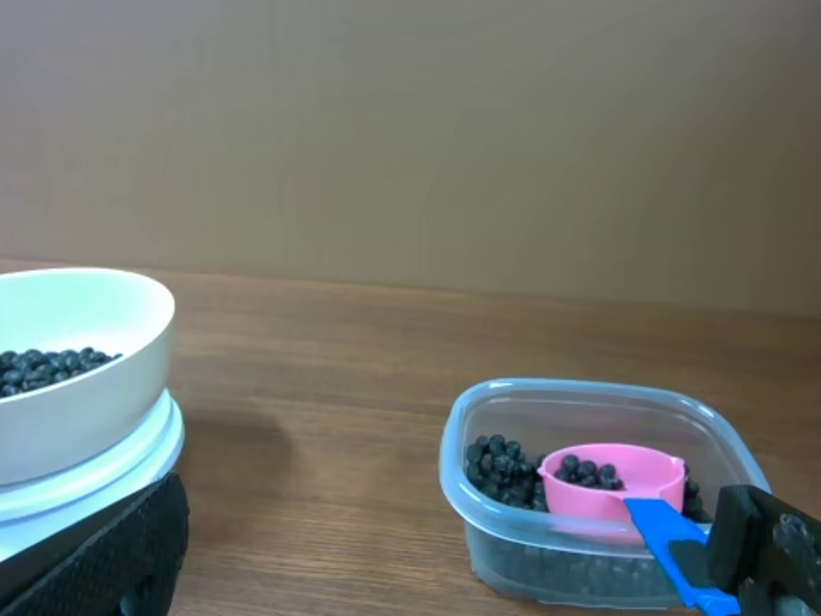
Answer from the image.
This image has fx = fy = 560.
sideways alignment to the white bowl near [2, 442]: Left: 8.4 inches.
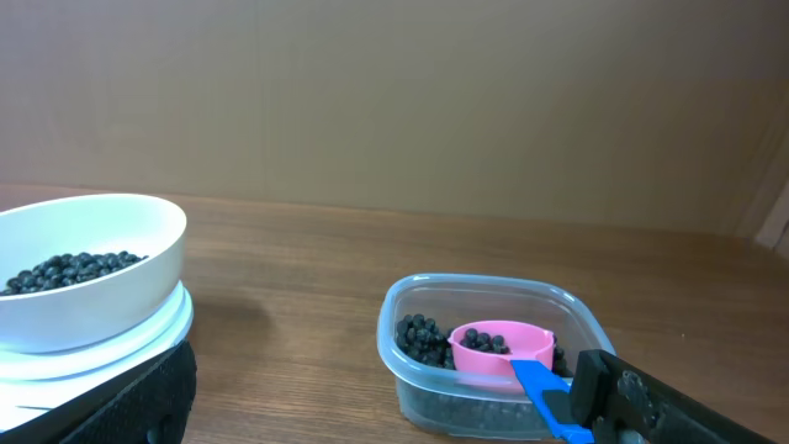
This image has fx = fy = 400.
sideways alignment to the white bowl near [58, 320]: Left: 8.5 inches.
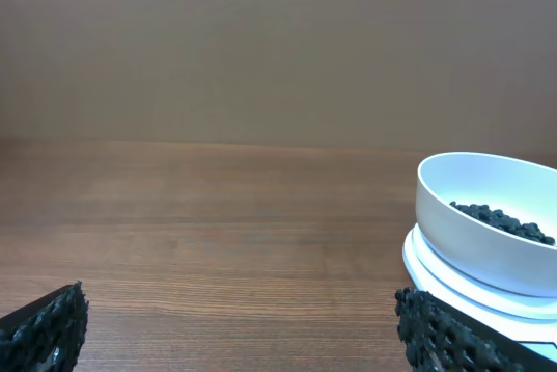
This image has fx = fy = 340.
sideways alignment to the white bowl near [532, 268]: Right: 8.0 inches.
